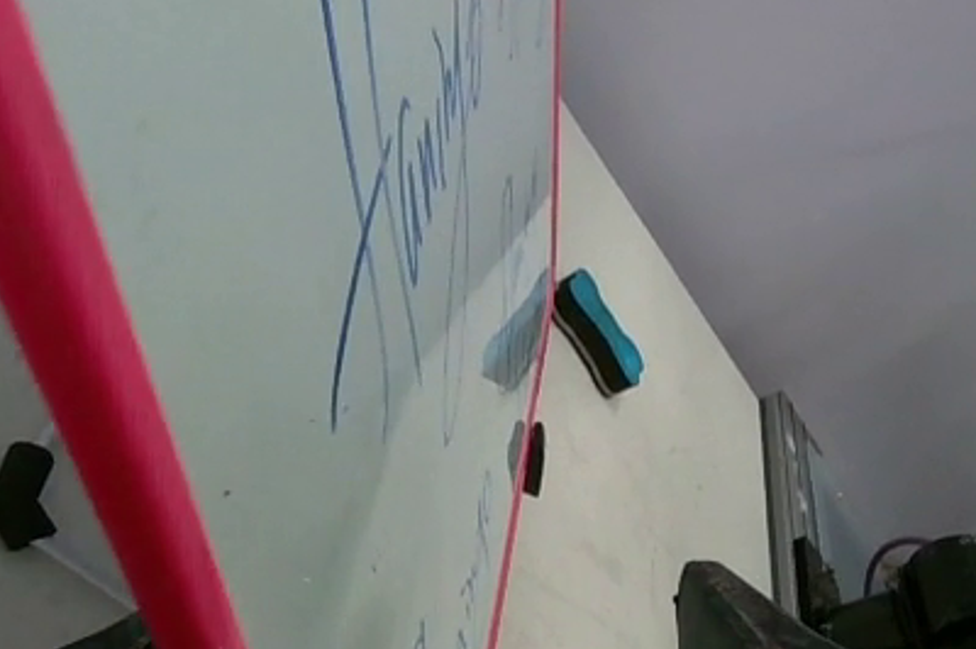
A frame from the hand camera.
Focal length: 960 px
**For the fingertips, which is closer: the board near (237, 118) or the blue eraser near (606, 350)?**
Of the board and the blue eraser near (606, 350), the fingers are closer to the board.

